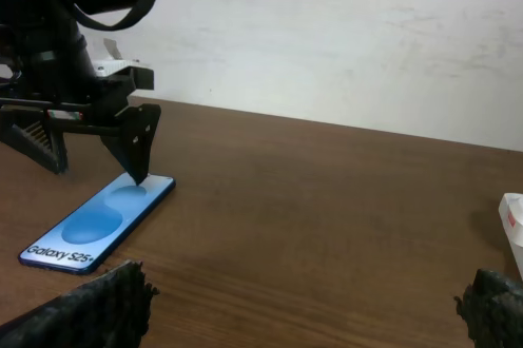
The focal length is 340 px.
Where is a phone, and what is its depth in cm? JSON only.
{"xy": [71, 251], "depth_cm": 31.8}
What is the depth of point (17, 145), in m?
0.319
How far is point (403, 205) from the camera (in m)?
0.422
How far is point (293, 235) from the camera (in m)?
0.365
